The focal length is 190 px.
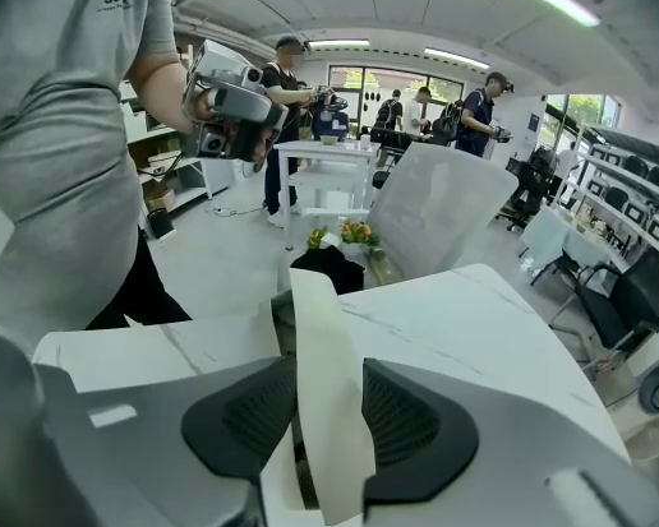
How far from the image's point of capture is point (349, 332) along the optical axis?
180 mm

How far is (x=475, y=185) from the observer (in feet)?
1.232

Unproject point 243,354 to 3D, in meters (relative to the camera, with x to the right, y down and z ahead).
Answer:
(-0.078, 0.082, 0.156)

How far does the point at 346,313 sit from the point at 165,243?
2193 millimetres

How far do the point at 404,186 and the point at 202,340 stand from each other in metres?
0.670

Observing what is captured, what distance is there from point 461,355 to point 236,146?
0.371 m

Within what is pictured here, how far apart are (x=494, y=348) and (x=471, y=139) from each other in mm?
2096

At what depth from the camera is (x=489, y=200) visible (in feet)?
1.110

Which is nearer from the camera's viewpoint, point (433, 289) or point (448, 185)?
point (433, 289)

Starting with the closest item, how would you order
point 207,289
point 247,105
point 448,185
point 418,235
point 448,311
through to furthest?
point 247,105
point 448,311
point 448,185
point 418,235
point 207,289

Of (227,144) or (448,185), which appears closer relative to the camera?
(227,144)

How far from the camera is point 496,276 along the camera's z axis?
0.823ft

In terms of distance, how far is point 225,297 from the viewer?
1.172m

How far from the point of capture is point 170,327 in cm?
16.3

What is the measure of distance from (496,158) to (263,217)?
5.574 m

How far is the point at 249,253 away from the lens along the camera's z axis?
5.005ft

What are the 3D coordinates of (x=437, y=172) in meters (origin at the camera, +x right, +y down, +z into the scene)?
(0.313, -0.265, 0.490)

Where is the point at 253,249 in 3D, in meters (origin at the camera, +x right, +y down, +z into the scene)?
(-0.642, -0.120, 1.567)

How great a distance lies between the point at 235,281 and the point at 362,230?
1015 mm

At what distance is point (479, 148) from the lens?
1.425 m

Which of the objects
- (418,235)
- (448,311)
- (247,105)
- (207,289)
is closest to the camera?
(247,105)

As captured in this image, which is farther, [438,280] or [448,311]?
[438,280]

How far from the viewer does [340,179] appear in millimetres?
1195
